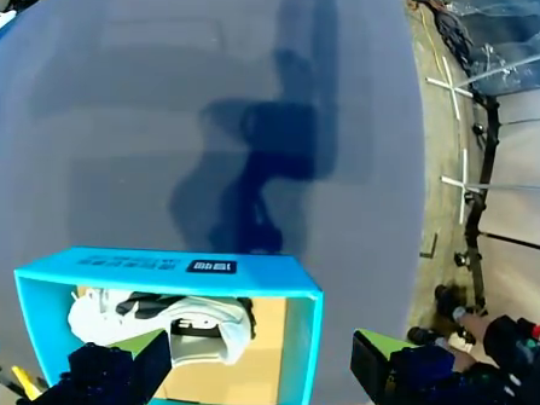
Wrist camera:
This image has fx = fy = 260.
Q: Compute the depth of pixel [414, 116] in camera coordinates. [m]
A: 0.385 meters
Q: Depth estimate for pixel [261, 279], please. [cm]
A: 24.9 centimeters
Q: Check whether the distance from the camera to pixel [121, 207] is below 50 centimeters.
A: Yes
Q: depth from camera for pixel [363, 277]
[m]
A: 0.380 meters
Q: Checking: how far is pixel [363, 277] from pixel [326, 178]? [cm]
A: 16.8 centimeters
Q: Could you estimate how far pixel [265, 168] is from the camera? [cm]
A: 35.9 centimeters
